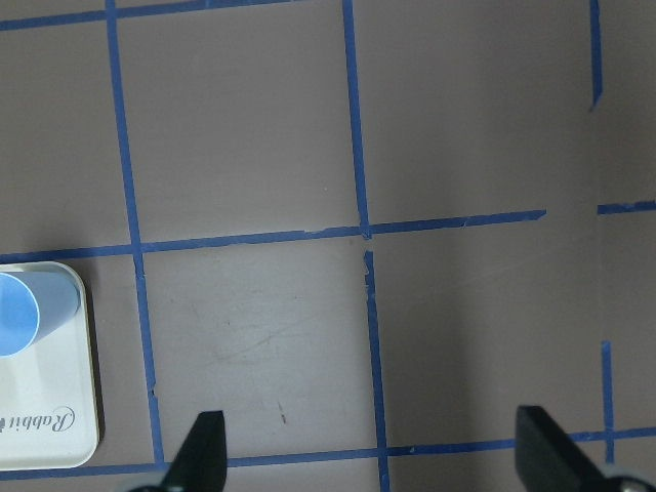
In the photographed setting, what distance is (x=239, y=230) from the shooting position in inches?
19.48

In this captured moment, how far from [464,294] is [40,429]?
0.478 m

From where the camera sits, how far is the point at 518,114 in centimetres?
48.0

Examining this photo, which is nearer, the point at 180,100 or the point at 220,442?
the point at 220,442

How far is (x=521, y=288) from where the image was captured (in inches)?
19.43

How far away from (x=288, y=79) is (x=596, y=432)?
0.490m

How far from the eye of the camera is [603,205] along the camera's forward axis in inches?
19.11

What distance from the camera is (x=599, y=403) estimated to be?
1.646ft

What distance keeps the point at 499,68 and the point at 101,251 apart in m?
0.450

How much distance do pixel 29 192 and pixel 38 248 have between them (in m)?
0.060

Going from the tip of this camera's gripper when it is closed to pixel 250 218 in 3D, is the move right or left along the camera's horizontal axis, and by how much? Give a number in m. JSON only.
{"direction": "left", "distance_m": 0.096}

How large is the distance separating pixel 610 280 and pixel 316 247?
0.306m

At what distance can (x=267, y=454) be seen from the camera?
0.513m

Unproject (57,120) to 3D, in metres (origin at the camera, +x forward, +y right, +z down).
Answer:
(0.489, -0.281, -0.132)

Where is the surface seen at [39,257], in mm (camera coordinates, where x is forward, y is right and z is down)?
(500, -307, 10)

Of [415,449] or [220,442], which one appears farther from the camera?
[415,449]

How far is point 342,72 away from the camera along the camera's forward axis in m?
0.480

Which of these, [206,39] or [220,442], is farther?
[206,39]

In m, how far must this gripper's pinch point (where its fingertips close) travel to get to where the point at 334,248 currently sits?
0.339

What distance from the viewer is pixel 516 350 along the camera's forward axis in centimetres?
49.9

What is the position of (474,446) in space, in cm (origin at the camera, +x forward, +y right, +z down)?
(50.8, 15.3, 21.2)

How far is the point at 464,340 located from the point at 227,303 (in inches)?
9.96

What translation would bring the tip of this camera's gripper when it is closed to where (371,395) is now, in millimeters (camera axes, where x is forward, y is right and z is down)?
(345, 31, 99)

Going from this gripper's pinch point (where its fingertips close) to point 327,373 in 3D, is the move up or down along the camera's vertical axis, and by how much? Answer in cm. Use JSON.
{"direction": "down", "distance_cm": 7.6}

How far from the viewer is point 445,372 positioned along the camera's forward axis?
502 millimetres
